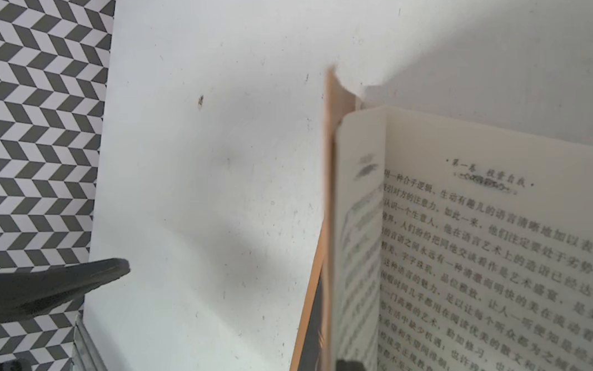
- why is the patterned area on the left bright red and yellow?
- It isn't, it's dark grey and white
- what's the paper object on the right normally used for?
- Reading
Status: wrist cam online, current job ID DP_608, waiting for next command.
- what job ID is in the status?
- The current job ID is DP_608.
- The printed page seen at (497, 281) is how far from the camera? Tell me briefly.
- The range from the camera to the printed page seen at (497, 281) is 13.5 centimeters.
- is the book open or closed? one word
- Open
